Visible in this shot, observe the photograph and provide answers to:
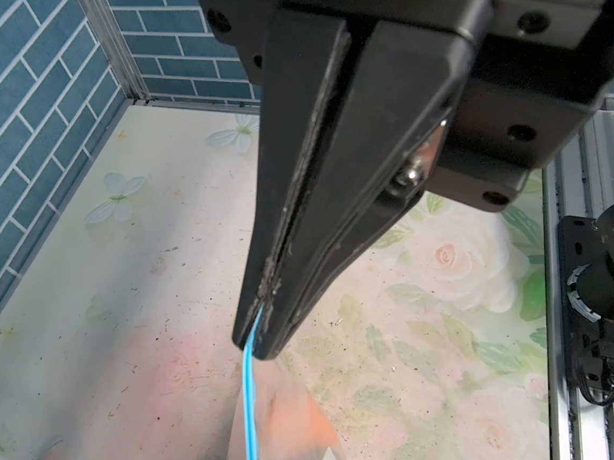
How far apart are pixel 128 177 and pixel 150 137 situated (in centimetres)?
9.1

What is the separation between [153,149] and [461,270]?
525 mm

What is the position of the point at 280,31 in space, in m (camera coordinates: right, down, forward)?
(-0.007, -0.044, 0.091)

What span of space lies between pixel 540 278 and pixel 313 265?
0.474 metres

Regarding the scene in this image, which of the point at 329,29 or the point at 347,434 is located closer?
the point at 329,29

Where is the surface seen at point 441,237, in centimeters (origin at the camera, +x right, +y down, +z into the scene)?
(17.2, 1.4, 50.6)

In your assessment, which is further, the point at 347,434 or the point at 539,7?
the point at 347,434

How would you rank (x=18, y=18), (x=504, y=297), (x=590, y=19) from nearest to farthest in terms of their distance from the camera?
(x=590, y=19)
(x=504, y=297)
(x=18, y=18)

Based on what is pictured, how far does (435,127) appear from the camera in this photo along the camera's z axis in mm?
84

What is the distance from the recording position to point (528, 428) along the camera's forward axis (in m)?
0.383

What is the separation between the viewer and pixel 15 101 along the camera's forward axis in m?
0.499

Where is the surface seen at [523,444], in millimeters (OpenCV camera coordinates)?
(214, 202, 375)

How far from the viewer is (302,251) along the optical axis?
8.6cm

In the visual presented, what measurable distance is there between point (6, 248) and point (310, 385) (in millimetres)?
502

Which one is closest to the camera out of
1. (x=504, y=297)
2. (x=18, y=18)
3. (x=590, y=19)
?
(x=590, y=19)

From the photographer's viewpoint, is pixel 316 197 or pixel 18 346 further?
pixel 18 346

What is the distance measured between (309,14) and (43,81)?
0.647m

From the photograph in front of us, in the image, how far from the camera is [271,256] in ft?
0.292

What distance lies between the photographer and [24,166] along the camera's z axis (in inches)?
20.44

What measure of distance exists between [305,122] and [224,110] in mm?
654

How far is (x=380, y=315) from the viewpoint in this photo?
1.474ft

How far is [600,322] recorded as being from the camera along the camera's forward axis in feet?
1.395

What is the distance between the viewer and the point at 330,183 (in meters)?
0.084
